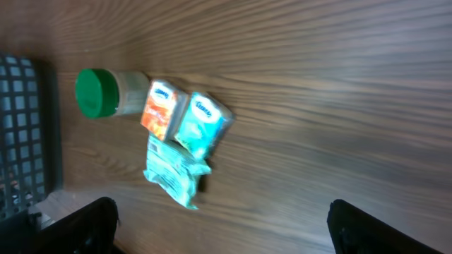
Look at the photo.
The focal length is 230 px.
1. Cropping in from just one edge, from which edge, bottom or top, would the teal packet at (174, 170) survive longer than the green-lidded jar?
Top
2. In the camera view, is neither 'the gripper is left of the green-lidded jar' nor 'the green-lidded jar is right of the gripper' false?
No
